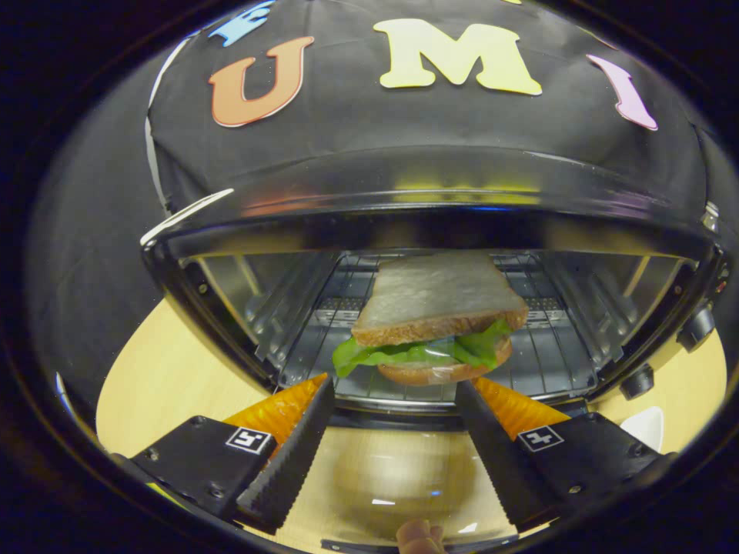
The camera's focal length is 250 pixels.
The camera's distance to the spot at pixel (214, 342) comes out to 0.14 m.
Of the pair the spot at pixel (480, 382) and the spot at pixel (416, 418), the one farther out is the spot at pixel (416, 418).
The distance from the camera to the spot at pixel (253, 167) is 0.40 m.
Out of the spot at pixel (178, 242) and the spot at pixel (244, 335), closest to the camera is the spot at pixel (178, 242).
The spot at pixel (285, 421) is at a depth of 0.09 m.
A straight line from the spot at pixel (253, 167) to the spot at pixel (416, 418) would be 0.52 m long.
